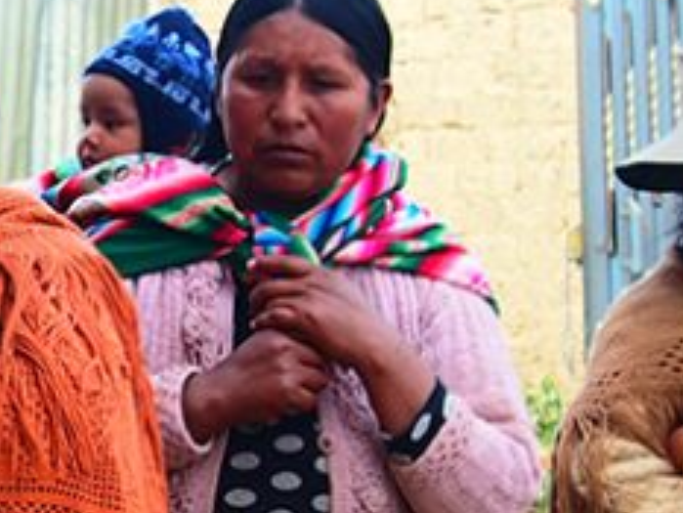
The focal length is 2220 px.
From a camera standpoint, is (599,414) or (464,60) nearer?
(599,414)

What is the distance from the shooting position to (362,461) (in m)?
2.94

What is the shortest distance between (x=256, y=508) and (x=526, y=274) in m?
6.80

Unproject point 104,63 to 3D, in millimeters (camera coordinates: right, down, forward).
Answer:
(-454, -371, 4251)

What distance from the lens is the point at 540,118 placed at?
375 inches

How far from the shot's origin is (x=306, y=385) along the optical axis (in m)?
2.85

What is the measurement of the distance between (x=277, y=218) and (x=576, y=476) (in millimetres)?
565

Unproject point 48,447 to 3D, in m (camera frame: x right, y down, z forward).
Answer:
(-0.31, 0.20, 2.30)

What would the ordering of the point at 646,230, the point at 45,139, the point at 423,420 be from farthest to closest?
the point at 45,139, the point at 646,230, the point at 423,420

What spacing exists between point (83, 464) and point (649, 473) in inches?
41.3

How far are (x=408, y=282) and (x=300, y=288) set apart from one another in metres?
0.25

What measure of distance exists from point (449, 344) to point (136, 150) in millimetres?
1291

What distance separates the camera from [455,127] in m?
9.83

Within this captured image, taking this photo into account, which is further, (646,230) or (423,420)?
(646,230)

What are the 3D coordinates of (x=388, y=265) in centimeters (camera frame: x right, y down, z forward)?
(6, 1, 304)

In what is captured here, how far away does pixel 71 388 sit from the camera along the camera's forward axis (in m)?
2.33

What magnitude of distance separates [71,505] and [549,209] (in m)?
7.32

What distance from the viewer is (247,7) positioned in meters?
3.11

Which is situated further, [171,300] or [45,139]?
[45,139]

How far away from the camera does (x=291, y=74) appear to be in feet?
9.94

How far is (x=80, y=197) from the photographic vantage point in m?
3.12

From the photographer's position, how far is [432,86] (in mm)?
9872

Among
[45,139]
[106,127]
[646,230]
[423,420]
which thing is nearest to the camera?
[423,420]
